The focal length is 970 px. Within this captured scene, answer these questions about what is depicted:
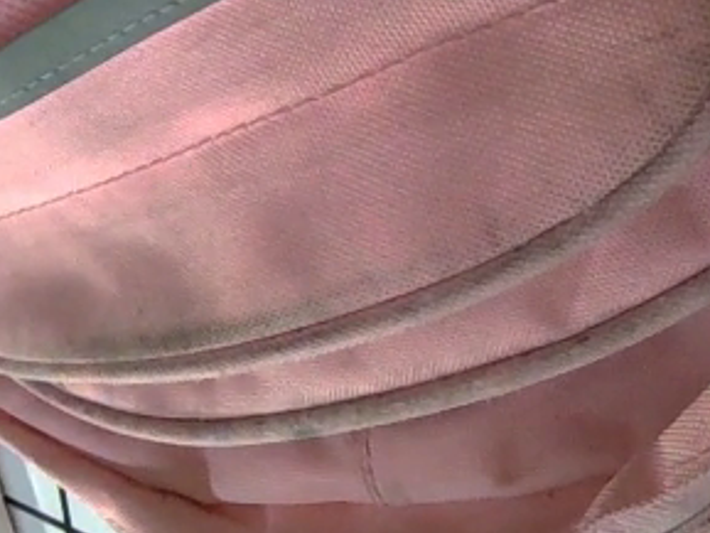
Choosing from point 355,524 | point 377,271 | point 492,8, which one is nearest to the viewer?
point 492,8

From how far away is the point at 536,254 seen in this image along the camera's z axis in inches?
4.88

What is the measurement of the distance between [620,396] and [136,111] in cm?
8.8

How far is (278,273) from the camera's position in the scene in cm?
14.7

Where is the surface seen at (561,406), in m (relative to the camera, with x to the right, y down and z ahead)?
(0.035, 0.024, 0.162)

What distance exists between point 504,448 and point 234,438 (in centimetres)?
5.3

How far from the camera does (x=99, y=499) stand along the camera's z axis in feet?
0.79

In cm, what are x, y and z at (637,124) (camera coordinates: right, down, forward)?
(3.4, -1.7, 11.5)

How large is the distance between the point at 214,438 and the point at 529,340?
7.2 cm

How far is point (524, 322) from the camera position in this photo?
14.9cm

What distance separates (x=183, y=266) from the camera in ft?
0.53

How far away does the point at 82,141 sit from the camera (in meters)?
0.16

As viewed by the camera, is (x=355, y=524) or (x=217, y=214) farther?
(x=355, y=524)

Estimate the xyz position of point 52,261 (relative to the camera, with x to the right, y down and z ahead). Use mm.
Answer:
(-55, -1, 183)

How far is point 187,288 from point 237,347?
1.3cm

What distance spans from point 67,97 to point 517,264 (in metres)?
0.07

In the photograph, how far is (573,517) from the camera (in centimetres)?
16.2

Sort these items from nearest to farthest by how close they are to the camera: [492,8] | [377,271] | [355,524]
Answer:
[492,8] < [377,271] < [355,524]

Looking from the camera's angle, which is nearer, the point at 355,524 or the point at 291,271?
the point at 291,271

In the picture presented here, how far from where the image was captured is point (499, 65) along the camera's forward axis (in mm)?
118

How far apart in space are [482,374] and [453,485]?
0.03 metres

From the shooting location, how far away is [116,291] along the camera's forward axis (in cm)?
17.5

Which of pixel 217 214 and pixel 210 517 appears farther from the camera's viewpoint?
pixel 210 517
